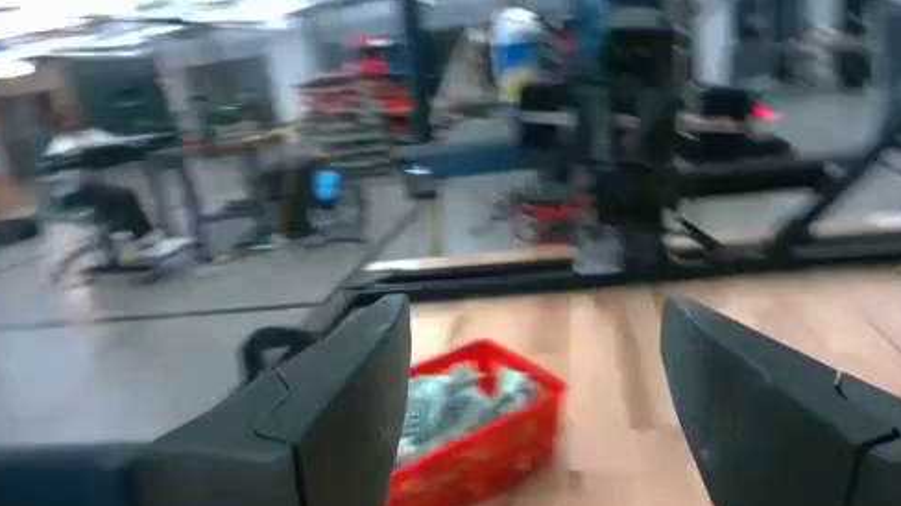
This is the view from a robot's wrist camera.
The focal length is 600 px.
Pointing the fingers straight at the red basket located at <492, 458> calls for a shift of 0.6 cm to the left and 21.6 cm down.
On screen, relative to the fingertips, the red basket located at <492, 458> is lower.
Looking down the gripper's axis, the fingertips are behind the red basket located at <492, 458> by 20.5 cm.
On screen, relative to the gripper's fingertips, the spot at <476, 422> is lower.
